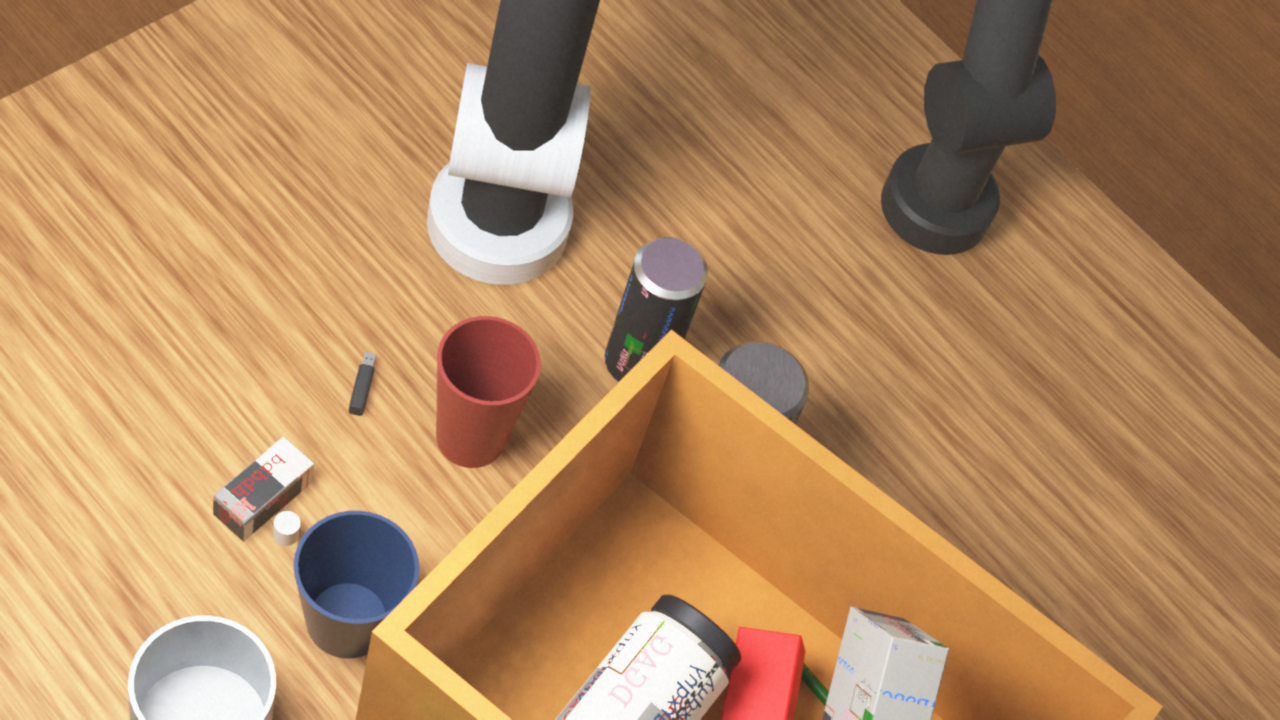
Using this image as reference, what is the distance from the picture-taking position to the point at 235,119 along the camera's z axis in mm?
1706

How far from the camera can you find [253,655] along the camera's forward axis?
1.42m

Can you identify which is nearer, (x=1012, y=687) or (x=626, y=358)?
(x=1012, y=687)

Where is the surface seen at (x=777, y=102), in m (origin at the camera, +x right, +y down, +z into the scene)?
(0.114, -0.213, 1.815)

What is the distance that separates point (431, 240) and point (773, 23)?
381 millimetres

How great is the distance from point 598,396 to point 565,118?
0.22 meters

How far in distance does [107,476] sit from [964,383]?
648 mm

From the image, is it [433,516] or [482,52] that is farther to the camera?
[482,52]

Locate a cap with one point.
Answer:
(286, 528)

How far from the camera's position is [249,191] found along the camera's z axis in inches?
65.89

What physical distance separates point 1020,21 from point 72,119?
2.350 ft

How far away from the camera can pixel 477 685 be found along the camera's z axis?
1.49 metres

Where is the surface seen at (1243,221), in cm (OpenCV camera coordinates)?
(74.2, -17.0, 270.3)

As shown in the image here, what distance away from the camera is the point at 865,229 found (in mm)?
1762

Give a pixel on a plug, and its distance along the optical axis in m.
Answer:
(362, 385), 1.590 m

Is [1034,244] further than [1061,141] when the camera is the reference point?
No

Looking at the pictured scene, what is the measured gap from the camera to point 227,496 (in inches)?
59.18

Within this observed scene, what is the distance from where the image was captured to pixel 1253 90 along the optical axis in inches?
111.08

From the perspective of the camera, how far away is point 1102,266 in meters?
1.79
